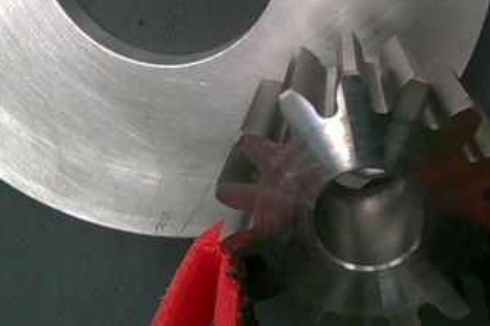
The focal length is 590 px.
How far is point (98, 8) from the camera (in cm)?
12.6
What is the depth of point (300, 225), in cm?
8.0
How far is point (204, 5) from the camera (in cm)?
12.4
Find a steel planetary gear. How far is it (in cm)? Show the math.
Location: (360, 166)
Opposite edges: (299, 309), (440, 67)
Apparent size = √((440 - 299)² + (309 - 67)²) = 280 px
True size ≈ 4.0 cm
Depth = focal length × true size / apparent size = 590 × 4.0 / 280 = 8.4 cm
